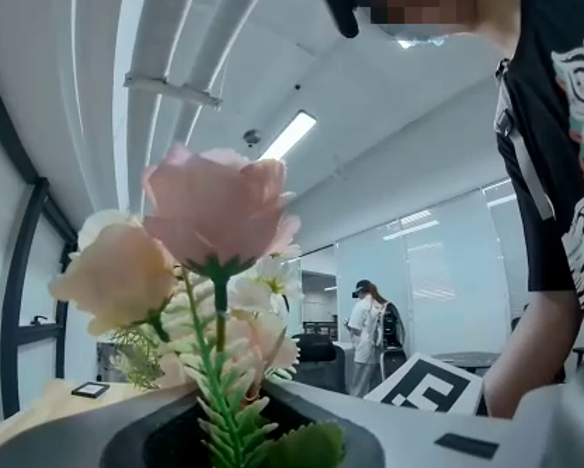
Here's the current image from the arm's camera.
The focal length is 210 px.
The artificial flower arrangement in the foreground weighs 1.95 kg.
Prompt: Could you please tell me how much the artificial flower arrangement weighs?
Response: The artificial flower arrangement weighs 1.95 kg.

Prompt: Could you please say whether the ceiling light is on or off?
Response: The ceiling light is on.

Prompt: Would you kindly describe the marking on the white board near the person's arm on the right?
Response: A black-and-white square marker pattern.

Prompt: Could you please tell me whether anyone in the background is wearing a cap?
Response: Yes, a dark cap.

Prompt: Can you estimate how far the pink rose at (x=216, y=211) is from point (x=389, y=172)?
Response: 3.56 m

